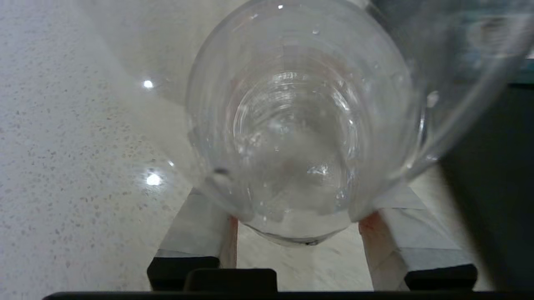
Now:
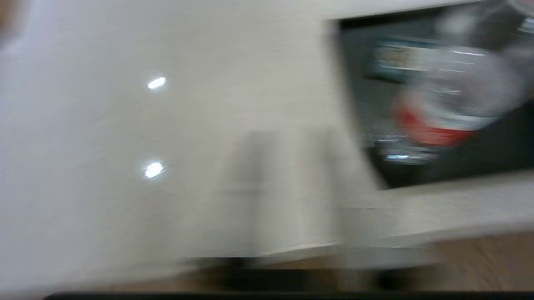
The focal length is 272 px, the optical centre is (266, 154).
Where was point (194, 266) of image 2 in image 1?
out of view
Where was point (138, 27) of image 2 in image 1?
[65, 34]
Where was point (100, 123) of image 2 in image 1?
[12, 205]
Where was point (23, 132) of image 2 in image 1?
out of view
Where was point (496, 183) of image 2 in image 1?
out of view
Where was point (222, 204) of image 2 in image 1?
out of view
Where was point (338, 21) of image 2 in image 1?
out of view
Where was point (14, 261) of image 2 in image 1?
out of view
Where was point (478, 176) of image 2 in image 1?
out of view
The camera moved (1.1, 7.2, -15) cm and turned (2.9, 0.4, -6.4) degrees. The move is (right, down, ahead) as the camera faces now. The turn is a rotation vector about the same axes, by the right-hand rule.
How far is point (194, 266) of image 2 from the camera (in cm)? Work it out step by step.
In image 1: out of view, so can't triangulate
Estimated depth ≈ 29.3 cm
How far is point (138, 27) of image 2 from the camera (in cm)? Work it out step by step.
In image 1: (65, 34)
Lens distortion: small
With the camera's turn undone = (65, 34) rotated by (-2.9, -0.4, 6.4) degrees = (80, 28)
Shift in x = 80 - 138 = -58 px
Pixels from centre = 80 - 266 = -186 px
Depth = (focal length * move right - pixels from centre * move ahead) / shift = (272 * 1.1 - (-186) * (-15)) / (-58) = (299.2 - 2790) / (-58) = -2490.8 / (-58) = 42.9 cm
